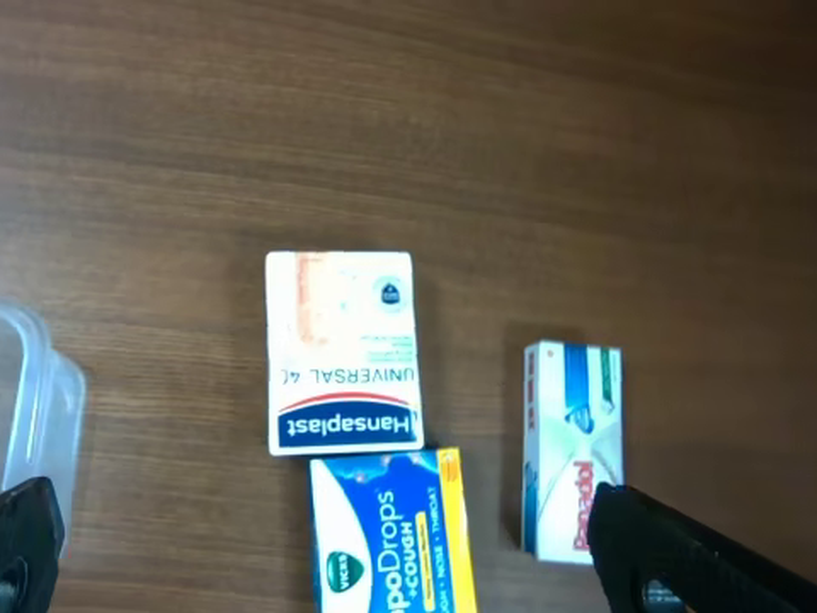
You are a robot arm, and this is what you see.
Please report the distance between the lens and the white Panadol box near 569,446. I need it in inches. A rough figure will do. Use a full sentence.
The white Panadol box near 569,446 sits 12 inches from the camera.
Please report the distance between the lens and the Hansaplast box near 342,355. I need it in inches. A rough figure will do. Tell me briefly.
The Hansaplast box near 342,355 sits 11 inches from the camera.
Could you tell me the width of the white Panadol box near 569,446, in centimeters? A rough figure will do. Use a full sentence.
Width-wise, the white Panadol box near 569,446 comes in at 6 centimeters.
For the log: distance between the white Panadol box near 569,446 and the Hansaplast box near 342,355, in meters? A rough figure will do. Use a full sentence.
The distance from the white Panadol box near 569,446 to the Hansaplast box near 342,355 is 0.14 meters.
